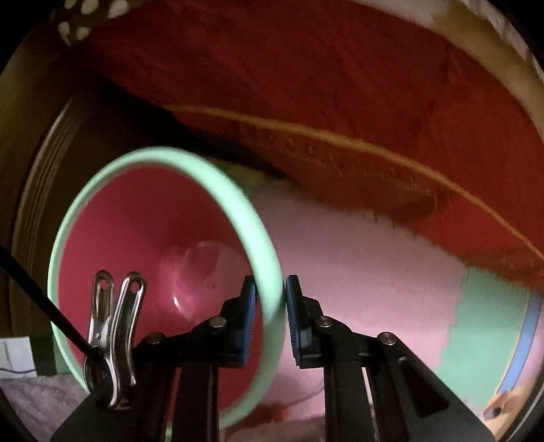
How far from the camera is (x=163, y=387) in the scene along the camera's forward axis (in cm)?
4.6

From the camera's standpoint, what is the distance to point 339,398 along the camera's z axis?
0.043 m

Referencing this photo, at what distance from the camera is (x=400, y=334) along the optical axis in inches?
8.49

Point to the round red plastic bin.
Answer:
[163,238]

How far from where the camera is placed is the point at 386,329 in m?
0.219

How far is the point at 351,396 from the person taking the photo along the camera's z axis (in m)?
0.043
